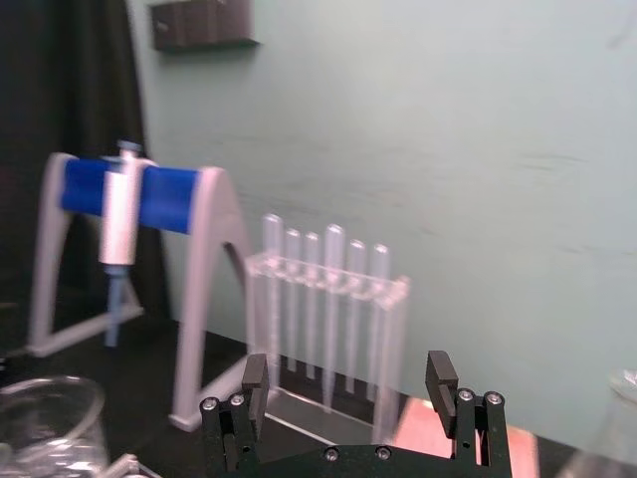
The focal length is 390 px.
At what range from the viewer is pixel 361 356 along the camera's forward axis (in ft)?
2.80

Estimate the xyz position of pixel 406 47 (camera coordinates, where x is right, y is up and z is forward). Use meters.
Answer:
(0.148, 0.321, 0.649)

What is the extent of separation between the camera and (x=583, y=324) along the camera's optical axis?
25.20 inches

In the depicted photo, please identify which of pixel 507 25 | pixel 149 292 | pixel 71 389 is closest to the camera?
pixel 71 389

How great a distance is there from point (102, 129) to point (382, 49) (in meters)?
0.64

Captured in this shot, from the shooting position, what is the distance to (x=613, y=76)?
53.5 centimetres

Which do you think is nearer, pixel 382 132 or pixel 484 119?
pixel 484 119

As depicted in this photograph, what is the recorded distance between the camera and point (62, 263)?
33.66 inches

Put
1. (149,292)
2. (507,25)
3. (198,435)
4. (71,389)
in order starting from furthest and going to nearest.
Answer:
(149,292), (507,25), (198,435), (71,389)

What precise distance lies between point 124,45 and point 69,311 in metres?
0.58

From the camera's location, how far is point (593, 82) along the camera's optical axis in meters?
0.55

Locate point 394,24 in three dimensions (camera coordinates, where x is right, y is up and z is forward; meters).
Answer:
(0.128, 0.359, 0.649)

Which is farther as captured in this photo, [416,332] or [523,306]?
[416,332]

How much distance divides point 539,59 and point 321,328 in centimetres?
63.7

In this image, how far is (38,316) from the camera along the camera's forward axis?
21.48 inches

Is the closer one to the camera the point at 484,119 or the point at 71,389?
the point at 71,389

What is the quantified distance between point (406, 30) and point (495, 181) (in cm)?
28.9

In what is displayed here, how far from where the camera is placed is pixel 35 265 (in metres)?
0.84

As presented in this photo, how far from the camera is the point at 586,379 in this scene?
2.184 feet

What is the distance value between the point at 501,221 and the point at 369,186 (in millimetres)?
238

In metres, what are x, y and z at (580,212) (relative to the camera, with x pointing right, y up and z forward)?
(0.403, 0.042, 0.596)

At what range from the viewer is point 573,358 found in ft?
2.18

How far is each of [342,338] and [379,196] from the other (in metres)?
0.32
